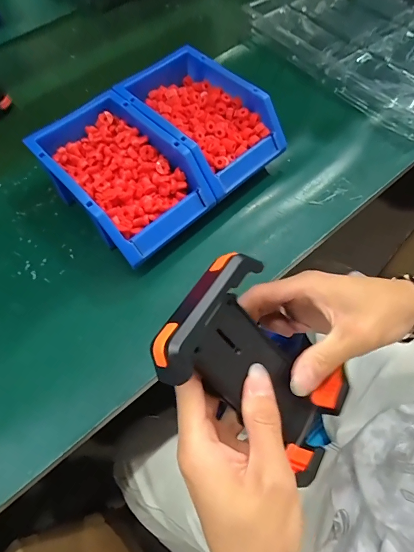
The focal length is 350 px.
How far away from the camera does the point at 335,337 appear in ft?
0.830

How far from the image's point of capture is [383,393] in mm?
501

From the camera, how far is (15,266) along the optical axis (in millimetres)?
402

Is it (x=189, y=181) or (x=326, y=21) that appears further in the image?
(x=326, y=21)

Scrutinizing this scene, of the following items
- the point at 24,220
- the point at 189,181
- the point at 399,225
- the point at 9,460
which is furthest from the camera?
the point at 399,225

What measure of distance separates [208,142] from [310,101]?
9.54 inches

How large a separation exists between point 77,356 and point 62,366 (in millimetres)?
17

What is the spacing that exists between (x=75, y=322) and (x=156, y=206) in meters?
0.150

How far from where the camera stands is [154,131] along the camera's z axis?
1.273 feet

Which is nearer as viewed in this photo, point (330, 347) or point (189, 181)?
point (330, 347)

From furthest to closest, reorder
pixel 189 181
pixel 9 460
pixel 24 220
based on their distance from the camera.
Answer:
pixel 24 220
pixel 189 181
pixel 9 460

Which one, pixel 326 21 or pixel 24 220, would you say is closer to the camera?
pixel 24 220

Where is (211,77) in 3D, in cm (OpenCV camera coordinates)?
(0.6, -25.1, 44.6)

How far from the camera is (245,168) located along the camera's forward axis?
41.1cm

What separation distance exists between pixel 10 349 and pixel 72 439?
0.377 feet

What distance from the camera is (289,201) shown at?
43.1 cm

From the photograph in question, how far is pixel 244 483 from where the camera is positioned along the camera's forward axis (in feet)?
0.633

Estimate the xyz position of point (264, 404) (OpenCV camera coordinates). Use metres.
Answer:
(0.036, 0.079, 0.217)

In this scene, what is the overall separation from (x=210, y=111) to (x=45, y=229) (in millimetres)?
248

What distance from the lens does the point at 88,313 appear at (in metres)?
0.378

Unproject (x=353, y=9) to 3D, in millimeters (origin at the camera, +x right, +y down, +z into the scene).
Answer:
(259, -473, 624)

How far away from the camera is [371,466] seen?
409 mm

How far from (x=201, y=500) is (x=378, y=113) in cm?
51.1
